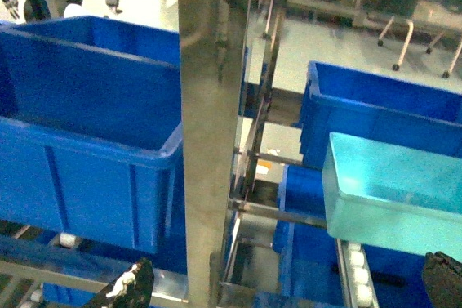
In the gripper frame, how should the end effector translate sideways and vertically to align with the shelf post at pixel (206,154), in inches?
left: 1.9, down: 1.1

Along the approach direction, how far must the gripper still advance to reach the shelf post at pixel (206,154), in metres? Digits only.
0.146

